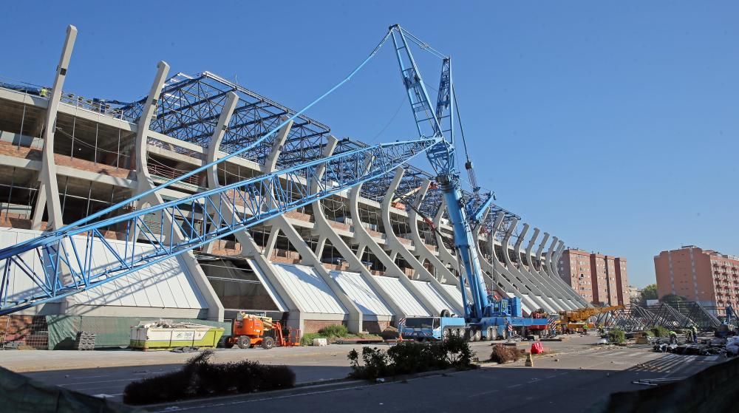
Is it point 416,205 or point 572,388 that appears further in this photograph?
point 416,205

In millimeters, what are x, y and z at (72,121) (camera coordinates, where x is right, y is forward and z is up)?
(-19155, 33125, 5473)

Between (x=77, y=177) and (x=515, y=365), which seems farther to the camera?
(x=77, y=177)

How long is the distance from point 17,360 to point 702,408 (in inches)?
839

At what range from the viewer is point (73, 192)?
3625 cm

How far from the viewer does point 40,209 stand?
2881cm

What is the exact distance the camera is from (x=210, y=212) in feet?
126

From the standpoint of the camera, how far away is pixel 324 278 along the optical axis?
41281 mm

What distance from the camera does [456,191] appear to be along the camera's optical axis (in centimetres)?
3994

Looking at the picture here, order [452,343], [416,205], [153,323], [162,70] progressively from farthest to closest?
[416,205] → [162,70] → [153,323] → [452,343]

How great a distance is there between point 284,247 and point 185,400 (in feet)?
140

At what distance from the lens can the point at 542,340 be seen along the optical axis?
44.4 metres

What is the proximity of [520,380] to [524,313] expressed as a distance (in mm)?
43982

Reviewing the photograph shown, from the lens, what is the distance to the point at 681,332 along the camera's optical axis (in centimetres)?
5650

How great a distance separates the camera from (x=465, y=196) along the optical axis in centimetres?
6359

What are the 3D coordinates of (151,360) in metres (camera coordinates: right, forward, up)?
(-8.84, 20.89, -6.24)

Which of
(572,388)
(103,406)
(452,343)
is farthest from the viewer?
(452,343)

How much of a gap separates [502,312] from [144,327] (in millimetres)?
27585

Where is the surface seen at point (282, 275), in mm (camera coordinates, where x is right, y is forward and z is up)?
(-6563, 38875, -5194)

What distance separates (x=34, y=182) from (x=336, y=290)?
71.3 feet

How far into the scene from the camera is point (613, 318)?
77.0m

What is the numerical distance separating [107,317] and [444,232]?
49668 mm

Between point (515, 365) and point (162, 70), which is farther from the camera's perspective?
point (162, 70)
